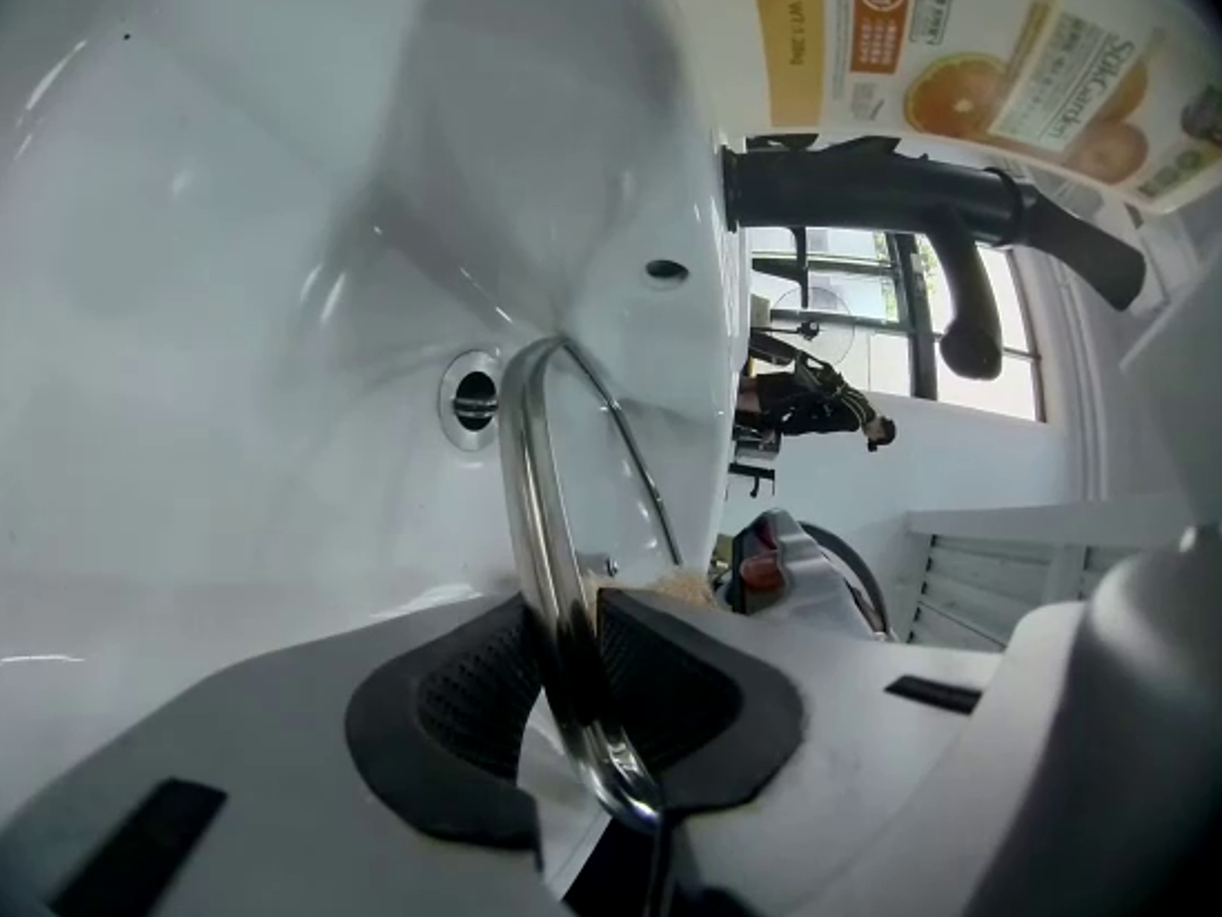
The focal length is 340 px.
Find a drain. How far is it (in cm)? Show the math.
Position in the image: (468, 401)
Edge pixels: (465, 450), (471, 352)
Apparent size = sqrt((471 - 465)^2 + (450 - 352)^2) = 98 px
Real size ≈ 5.5 cm
Distance from the camera = focal length * real size / apparent size = 340 * 5.5 / 98 = 19.1 cm
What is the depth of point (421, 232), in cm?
13.3
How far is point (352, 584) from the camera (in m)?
0.126
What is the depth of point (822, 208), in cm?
12.2
